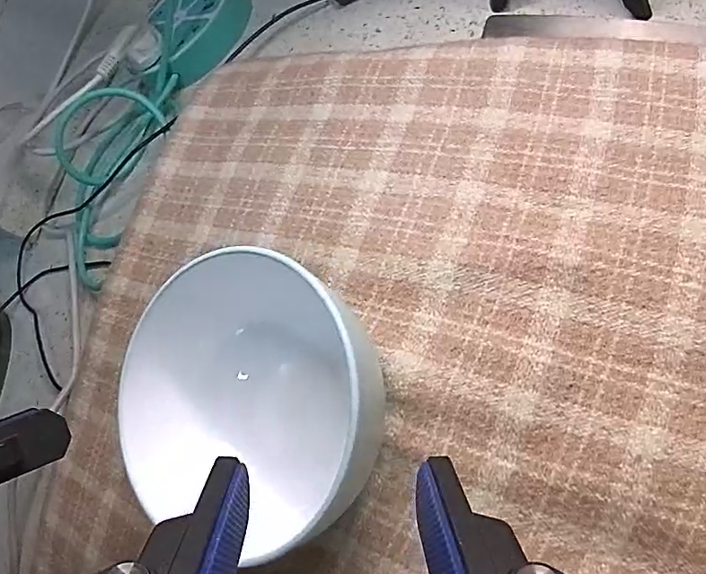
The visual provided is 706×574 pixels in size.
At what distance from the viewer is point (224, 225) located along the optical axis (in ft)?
0.963

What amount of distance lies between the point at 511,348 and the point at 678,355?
6.2 centimetres

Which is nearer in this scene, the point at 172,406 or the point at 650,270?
the point at 650,270

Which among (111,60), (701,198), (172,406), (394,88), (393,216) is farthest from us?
(111,60)

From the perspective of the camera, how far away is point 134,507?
264mm

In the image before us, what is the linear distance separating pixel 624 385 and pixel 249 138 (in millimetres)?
236

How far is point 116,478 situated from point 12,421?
126mm

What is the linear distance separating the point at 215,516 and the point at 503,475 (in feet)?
0.407

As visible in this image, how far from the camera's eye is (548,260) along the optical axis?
20.1 cm

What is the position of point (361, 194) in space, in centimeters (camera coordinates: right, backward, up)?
(0.4, -25.5, 4.3)

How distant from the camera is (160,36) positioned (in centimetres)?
40.1

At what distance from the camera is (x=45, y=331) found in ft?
1.348

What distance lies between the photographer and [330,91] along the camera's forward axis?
0.957 ft

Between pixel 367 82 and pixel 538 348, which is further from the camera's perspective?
pixel 367 82

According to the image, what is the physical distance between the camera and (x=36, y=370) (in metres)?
0.400

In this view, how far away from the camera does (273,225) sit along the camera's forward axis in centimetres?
27.6

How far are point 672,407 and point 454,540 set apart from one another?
0.119 metres

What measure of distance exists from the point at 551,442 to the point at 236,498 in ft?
0.396

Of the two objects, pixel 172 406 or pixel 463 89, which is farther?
pixel 463 89

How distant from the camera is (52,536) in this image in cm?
29.1

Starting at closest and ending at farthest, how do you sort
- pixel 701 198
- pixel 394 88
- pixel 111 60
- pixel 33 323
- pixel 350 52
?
pixel 701 198 < pixel 394 88 < pixel 350 52 < pixel 111 60 < pixel 33 323

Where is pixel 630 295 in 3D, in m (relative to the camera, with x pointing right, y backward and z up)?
(0.100, -0.183, -0.002)

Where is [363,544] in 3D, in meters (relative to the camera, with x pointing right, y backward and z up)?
(0.005, -0.201, -0.101)
